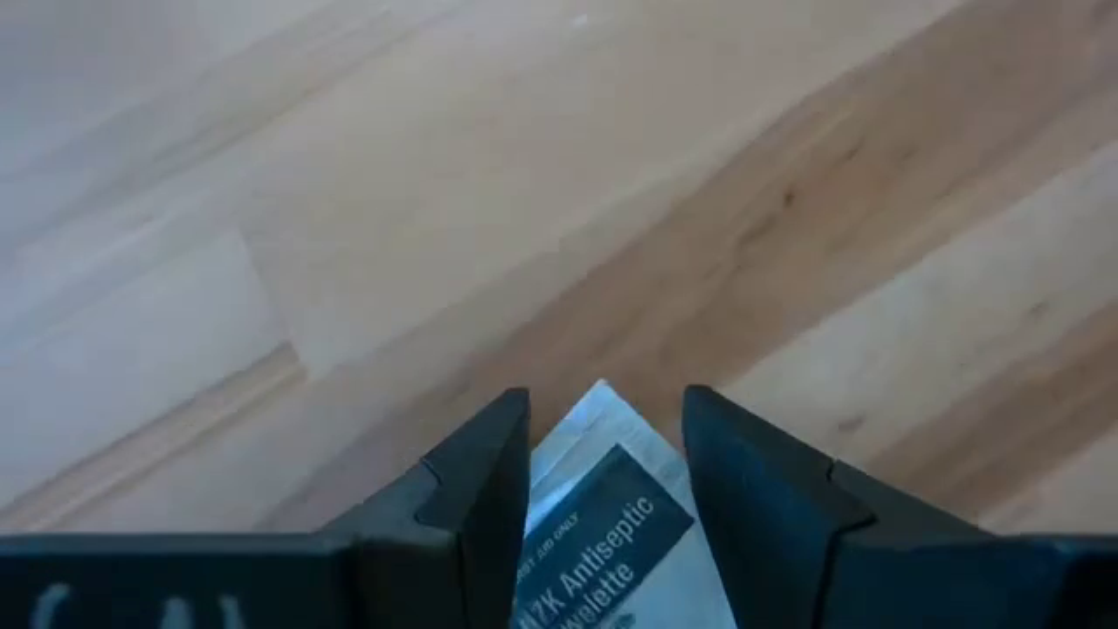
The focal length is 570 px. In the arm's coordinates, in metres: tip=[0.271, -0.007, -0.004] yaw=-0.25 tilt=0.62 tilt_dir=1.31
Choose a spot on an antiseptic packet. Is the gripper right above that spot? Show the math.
Antiseptic packet: at (594, 514)
Where the gripper would land: (615, 418)
Gap right in the picture ≈ -0.005 m
Gap up in the picture ≈ -0.018 m
Picture right, in the arm's axes = (cos(yaw), sin(yaw)) = (cos(-0.25), sin(-0.25)) = (0.969, -0.247)
Picture up, in the arm's axes = (-sin(yaw), cos(yaw)) = (0.247, 0.969)
Move = gap right * picture right + gap up * picture up = -0.005 * (0.969, -0.247) + (-0.018) * (0.247, 0.969) = (-0.009, -0.016) m
Goal = tip + move = (0.271, -0.007) + (-0.009, -0.016) = (0.262, -0.023) m
Length of the move = sqrt((-0.009)^2 + (-0.016)^2) = 0.018 m
Lined up (within 0.02 m)? 0.018 < 0.02, so yes
